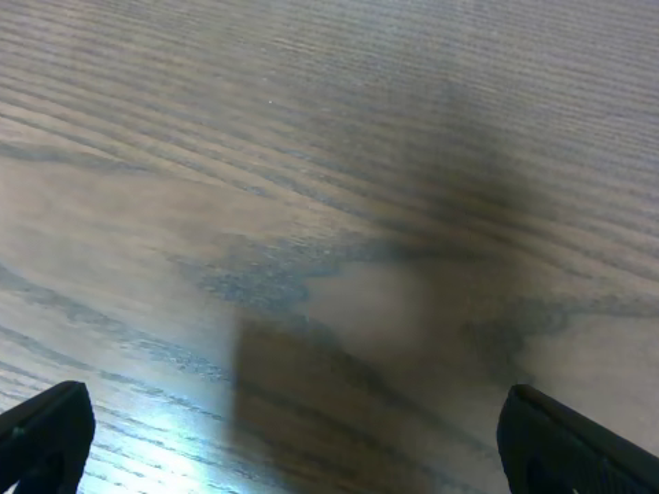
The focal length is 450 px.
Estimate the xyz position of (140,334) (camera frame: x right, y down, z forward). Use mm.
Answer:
(-75, 35, 171)

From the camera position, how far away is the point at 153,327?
171mm

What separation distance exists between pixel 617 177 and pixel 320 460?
16.8 cm

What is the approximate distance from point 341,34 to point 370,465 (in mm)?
188

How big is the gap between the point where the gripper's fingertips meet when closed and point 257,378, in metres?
0.08

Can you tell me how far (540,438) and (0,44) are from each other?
0.891 ft

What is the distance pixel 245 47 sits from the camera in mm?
210

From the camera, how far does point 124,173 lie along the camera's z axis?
189 mm

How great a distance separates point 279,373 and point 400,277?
0.06 m

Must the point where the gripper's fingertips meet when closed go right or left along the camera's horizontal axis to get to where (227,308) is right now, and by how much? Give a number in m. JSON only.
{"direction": "left", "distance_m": 0.032}

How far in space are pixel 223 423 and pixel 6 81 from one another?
0.623 feet

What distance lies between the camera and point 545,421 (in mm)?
82

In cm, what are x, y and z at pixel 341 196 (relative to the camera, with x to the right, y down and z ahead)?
(0.4, -2.1, 19.0)

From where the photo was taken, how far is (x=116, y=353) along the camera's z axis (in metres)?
0.17

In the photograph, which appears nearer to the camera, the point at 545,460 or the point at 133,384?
the point at 545,460

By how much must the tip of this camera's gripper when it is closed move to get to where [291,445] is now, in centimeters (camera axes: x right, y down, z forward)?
(-0.5, 3.9, 6.7)

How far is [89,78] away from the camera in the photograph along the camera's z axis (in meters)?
0.20

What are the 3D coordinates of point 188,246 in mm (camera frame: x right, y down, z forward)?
(-59, 0, 181)

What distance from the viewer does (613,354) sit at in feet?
0.58

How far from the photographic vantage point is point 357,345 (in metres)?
0.17

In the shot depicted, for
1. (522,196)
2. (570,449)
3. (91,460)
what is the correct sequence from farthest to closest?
(522,196)
(91,460)
(570,449)

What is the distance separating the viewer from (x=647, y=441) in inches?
6.64

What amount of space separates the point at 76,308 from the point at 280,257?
0.281 feet

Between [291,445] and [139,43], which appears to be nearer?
[291,445]

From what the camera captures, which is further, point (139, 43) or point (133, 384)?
point (139, 43)

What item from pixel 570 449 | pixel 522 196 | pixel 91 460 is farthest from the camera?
pixel 522 196

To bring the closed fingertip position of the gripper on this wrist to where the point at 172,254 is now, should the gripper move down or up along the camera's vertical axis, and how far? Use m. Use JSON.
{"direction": "up", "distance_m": 0.031}
